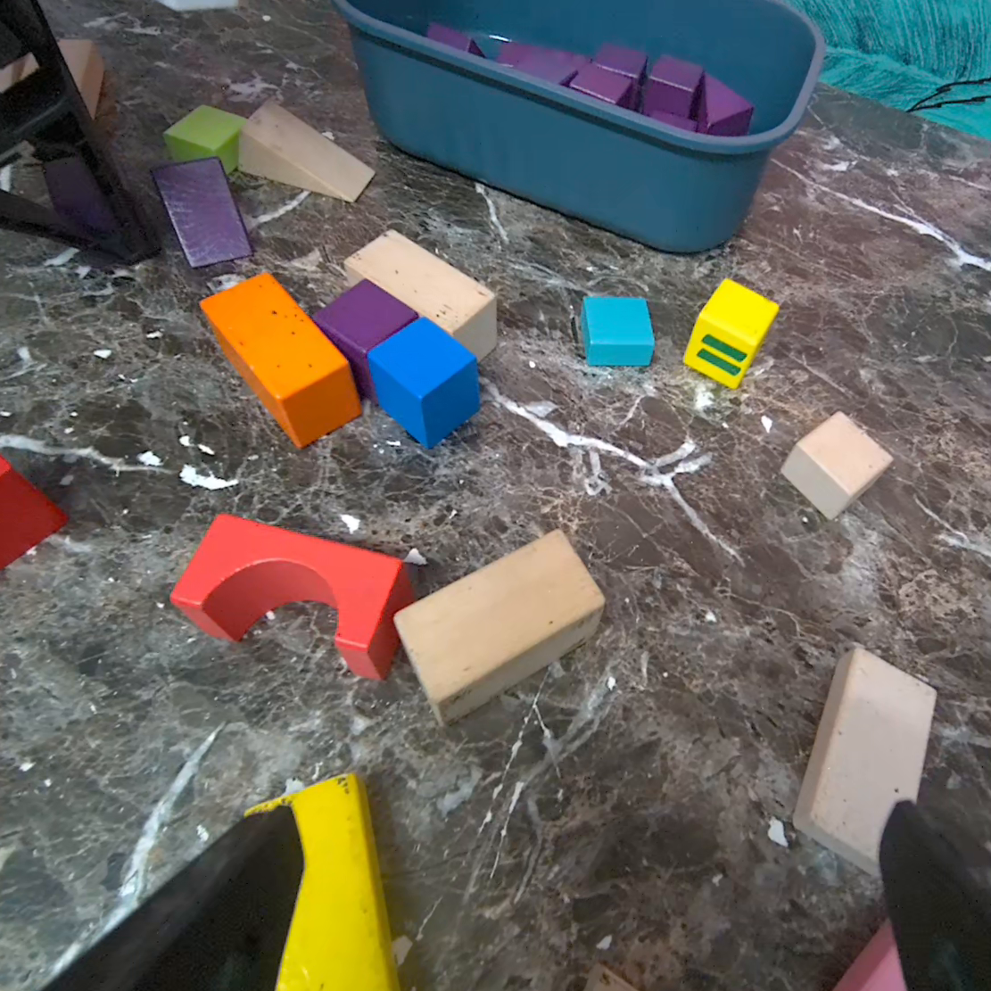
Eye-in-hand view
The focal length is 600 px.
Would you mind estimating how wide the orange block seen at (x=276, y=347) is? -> 33 mm
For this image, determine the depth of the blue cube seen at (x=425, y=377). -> 226 mm
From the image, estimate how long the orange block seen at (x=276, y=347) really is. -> 66 mm
